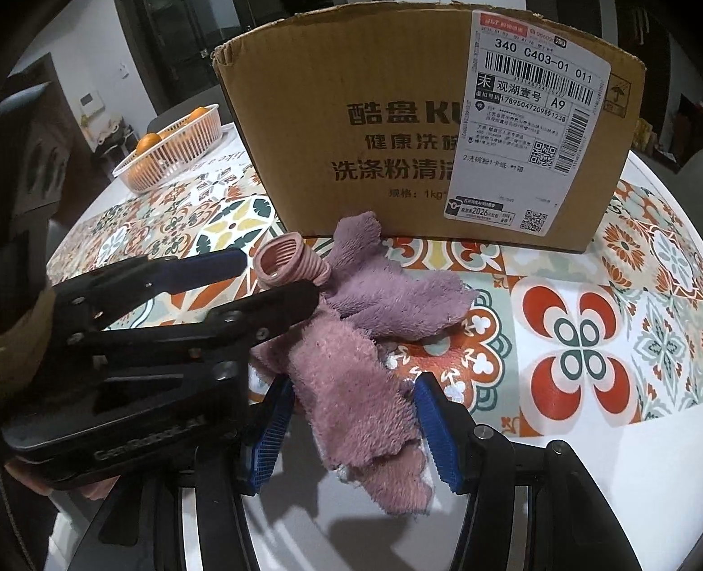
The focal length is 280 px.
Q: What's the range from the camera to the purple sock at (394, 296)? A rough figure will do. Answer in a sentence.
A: The depth of the purple sock at (394, 296) is 0.13 m.
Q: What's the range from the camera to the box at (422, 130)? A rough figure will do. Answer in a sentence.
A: The depth of the box at (422, 130) is 0.12 m.
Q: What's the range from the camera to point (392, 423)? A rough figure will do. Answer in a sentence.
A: The depth of point (392, 423) is 0.09 m.
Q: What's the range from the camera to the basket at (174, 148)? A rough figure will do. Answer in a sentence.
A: The depth of the basket at (174, 148) is 0.37 m.
